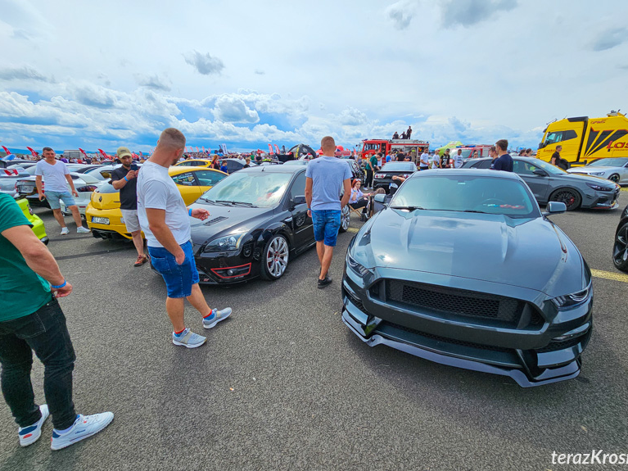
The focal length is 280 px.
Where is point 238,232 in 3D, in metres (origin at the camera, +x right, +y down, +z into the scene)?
(-0.91, -0.04, 3.40)

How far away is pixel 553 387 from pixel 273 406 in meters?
1.95

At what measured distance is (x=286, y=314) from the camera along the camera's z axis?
9.81 ft

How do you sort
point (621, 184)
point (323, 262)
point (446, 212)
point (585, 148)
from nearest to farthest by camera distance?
point (446, 212)
point (323, 262)
point (621, 184)
point (585, 148)

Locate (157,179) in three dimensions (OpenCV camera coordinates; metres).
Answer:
(-1.12, -0.40, 2.03)

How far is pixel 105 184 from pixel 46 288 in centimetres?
475

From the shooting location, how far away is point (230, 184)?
4697 mm

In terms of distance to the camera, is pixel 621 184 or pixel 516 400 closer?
pixel 516 400

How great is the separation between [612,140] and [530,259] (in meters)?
19.8

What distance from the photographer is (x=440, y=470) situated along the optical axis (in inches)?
57.6

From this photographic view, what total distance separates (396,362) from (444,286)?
81 centimetres

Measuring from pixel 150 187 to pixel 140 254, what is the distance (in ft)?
9.84

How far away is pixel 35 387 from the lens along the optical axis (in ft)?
7.08

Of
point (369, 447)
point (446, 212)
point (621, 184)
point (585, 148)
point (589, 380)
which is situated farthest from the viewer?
point (585, 148)

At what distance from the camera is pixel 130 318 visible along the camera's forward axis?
9.94 feet

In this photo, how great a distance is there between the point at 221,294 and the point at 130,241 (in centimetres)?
357

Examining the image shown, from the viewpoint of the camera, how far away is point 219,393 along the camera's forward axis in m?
2.01

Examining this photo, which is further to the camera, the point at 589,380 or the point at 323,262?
the point at 323,262

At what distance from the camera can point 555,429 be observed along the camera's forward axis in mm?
1656

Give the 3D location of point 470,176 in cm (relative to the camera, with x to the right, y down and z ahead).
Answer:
(192, -72, 342)

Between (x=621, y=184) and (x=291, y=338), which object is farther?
(x=621, y=184)

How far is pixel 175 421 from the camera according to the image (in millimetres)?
1804

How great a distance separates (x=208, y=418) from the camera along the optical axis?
182cm
